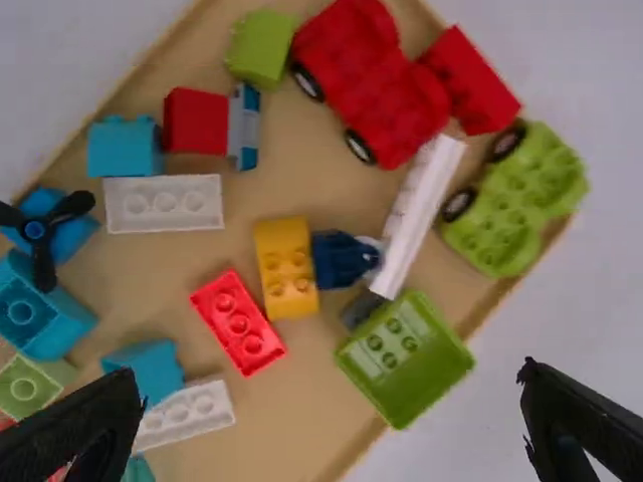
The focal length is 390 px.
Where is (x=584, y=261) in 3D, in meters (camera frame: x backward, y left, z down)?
(-0.292, -0.190, 0.013)

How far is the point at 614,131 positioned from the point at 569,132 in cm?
3.7

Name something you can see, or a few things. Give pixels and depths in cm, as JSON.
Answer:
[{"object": "yellow block", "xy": [285, 267], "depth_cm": 23.7}]

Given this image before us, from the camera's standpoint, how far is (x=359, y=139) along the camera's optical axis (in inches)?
9.12

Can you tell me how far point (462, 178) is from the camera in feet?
0.865

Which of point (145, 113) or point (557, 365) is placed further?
point (557, 365)

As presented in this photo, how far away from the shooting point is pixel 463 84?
225 millimetres

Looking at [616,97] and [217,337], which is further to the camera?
[616,97]

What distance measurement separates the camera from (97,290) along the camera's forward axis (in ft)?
0.792

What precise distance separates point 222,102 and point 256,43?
0.037 metres

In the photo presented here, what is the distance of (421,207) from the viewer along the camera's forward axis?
22.4 centimetres

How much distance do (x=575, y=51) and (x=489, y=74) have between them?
0.096 meters

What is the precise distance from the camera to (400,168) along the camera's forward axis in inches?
10.16

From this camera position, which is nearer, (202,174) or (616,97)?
(202,174)

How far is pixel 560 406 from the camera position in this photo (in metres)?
0.080

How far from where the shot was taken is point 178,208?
0.230m

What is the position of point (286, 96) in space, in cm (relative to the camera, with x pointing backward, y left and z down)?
(-24.3, 2.7, -9.2)

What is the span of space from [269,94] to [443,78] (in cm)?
10.5
